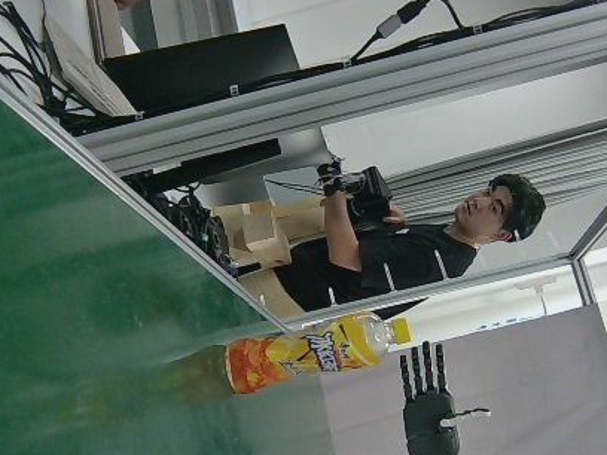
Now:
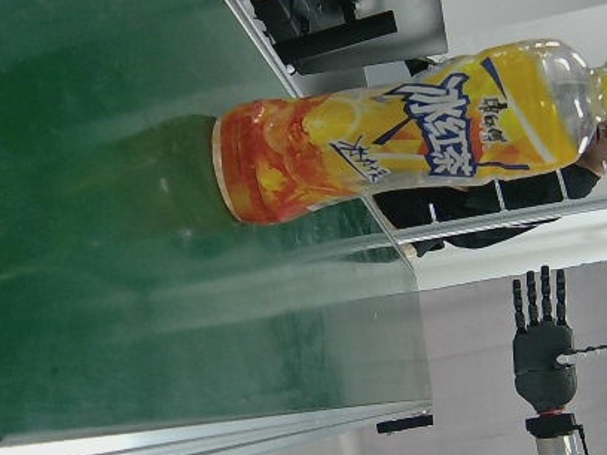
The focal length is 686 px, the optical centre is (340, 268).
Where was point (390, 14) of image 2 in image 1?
[274, 141]
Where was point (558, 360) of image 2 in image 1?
[441, 424]
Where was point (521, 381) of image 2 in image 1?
[412, 445]
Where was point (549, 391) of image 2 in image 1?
[436, 452]
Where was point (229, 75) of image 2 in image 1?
[133, 251]
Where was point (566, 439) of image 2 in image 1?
out of view
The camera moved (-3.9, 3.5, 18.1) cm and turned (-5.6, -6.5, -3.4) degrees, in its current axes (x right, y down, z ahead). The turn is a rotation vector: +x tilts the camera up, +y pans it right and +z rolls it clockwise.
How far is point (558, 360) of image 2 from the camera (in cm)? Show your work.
Same point in image 1: (441, 424)
Lens distortion: small
With the camera's turn undone = (441, 424) rotated by (5.6, 6.5, 3.4) degrees = (512, 365)
Parallax in x = 512 - 558 = -46 px
Pixels from centre = 512 - 340 = 172 px
Depth = (focal length * move right - pixels from centre * move ahead) / parallax = (686 * (-3.9) - 172 * 18.1) / (-46) = (-2675.4 - 3113.2) / (-46) = -5788.6 / (-46) = 125.8 cm
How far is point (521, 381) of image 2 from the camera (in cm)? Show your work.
Same point in image 1: (412, 445)
Lens distortion: small
With the camera's turn undone = (412, 445) rotated by (5.6, 6.5, 3.4) degrees = (481, 384)
Parallax in x = 481 - 521 = -40 px
Pixels from centre = 481 - 340 = 141 px
Depth = (focal length * move right - pixels from centre * move ahead) / parallax = (686 * (-3.9) - 141 * 18.1) / (-40) = (-2675.4 - 2552.1) / (-40) = -5227.5 / (-40) = 130.7 cm
